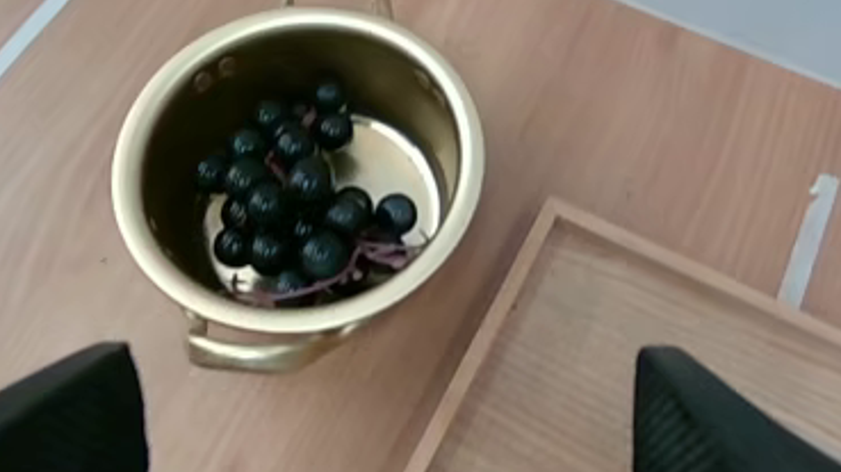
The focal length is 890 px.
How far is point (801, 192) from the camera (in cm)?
47.4
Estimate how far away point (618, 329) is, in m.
0.43
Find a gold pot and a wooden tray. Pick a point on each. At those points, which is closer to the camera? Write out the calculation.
Gold pot: at (418, 126), depth ≈ 46.4 cm
Wooden tray: at (523, 457), depth ≈ 39.7 cm
Depths: 39.7 < 46.4
Closer to the camera: wooden tray
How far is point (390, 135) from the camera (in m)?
0.48
